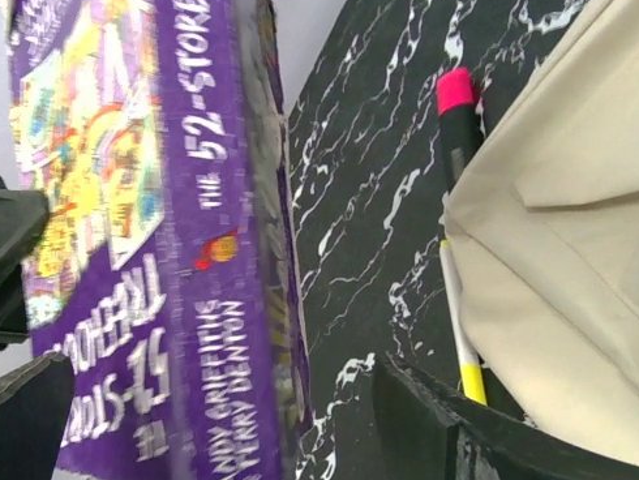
Q: Of the right or left border of the picture, which does the book at (x=151, y=243) sit away from?
A: Right.
Q: Which way would a fan aimed from the pink-capped marker at (x=455, y=105) at the book at (x=151, y=243) push the air, right or left as seen by the camera?
A: Left.
Q: Printing this photo line by line beginning at the top, would the book at (x=151, y=243) start printing earlier than the pink-capped marker at (x=455, y=105)?
A: No.
Q: Which answer, right or left, is the mistaken side of the gripper where the pink-capped marker at (x=455, y=105) sits in the camera view?
A: Left.
